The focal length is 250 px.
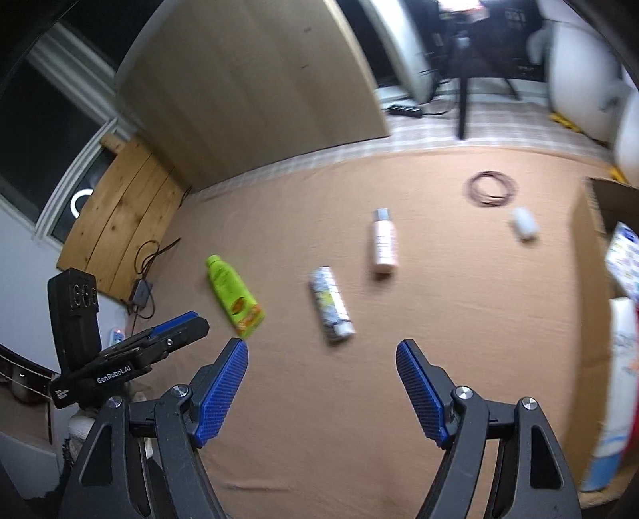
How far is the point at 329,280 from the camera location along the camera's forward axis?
0.258m

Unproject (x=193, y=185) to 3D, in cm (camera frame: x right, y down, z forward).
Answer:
(-35.8, -26.2, 59.5)

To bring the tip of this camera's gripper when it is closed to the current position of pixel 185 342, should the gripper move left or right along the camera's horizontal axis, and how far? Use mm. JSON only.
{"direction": "left", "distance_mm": 113}

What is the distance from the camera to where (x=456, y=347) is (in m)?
0.179

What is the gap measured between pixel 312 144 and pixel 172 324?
14.63 inches

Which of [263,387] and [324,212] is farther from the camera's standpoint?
[324,212]

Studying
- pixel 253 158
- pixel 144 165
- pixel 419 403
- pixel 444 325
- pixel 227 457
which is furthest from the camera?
pixel 144 165

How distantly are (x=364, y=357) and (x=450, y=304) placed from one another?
92 mm

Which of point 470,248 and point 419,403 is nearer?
point 419,403

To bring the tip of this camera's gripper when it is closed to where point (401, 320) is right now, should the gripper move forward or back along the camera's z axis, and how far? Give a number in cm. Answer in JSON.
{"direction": "forward", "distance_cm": 8.5}

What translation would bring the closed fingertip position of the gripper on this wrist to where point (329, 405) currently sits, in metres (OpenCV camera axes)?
(0.007, 0.083, 0.081)

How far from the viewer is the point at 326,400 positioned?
0.701ft

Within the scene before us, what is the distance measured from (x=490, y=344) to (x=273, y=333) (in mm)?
226

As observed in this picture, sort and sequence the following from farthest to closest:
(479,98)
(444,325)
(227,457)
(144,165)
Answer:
(144,165), (479,98), (227,457), (444,325)

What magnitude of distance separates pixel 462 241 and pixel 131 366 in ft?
1.027

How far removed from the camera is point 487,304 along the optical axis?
0.588 ft

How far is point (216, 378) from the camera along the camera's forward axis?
3.20 inches

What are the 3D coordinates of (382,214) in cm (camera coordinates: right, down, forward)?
(6.6, -6.8, 25.4)

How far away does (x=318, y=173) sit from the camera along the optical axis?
368 millimetres

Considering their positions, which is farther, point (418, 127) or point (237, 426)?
point (418, 127)

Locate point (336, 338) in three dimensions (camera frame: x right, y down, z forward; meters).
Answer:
(0.015, 0.059, 0.236)

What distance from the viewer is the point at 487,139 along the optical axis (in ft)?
0.800

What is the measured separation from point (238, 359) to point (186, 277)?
1.317 ft

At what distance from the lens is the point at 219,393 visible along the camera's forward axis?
3.10 inches

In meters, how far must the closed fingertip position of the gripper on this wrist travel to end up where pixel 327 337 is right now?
0.116

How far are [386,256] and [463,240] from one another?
0.269ft

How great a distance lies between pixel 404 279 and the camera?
0.752ft
